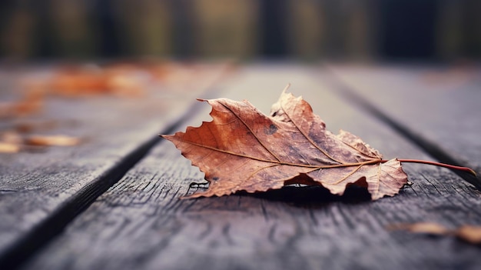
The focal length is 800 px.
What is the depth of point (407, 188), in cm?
30.7
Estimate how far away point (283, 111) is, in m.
0.324
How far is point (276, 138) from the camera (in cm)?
31.3
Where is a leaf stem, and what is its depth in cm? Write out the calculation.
Pixel: (437, 165)
Edges: (381, 160), (475, 171)
Span in the image = sqrt((475 - 381)**2 + (171 - 160)**2) = 95 px
Real span ~ 3.7 cm
Depth = focal length * real span / span in the image = 800 * 3.7 / 95 = 31.2 cm
